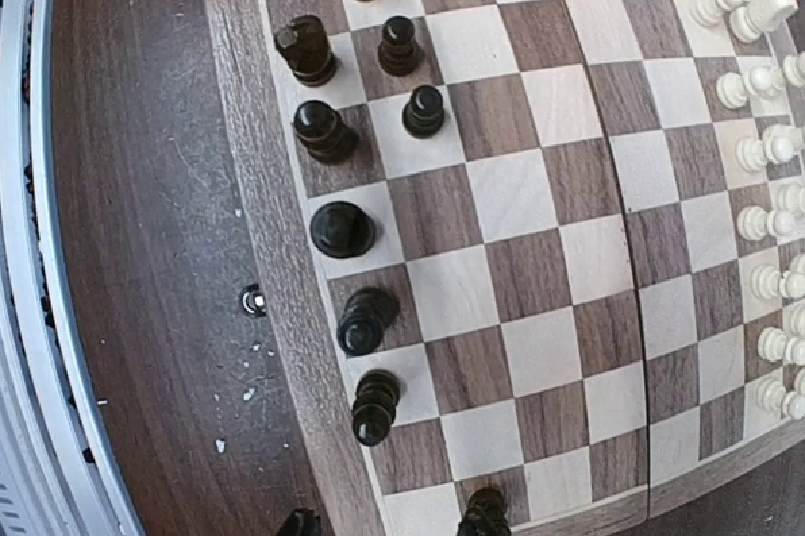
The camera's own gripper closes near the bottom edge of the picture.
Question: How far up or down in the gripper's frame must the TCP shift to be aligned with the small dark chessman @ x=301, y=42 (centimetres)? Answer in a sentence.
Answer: In the gripper's frame, the vertical correction needed to align with the small dark chessman @ x=301, y=42 is 10.4 cm up.

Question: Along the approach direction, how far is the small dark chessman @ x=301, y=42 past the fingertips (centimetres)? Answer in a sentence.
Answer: Depth-wise, along the approach, the small dark chessman @ x=301, y=42 lies in front of the fingers by 8.3 cm.

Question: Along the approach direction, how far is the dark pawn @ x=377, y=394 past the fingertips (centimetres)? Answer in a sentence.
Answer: Depth-wise, along the approach, the dark pawn @ x=377, y=394 lies in front of the fingers by 5.7 cm.

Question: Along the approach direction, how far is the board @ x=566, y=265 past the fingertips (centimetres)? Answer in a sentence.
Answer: Depth-wise, along the approach, the board @ x=566, y=265 lies in front of the fingers by 9.1 cm.

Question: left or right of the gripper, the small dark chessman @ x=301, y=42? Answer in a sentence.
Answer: Measured against the claw, the small dark chessman @ x=301, y=42 lies left.

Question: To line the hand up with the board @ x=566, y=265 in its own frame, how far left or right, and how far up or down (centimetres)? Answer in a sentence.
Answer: In gripper coordinates, pointing the fingers straight at the board @ x=566, y=265 calls for a shift of 6.9 cm to the right and 2.7 cm up.

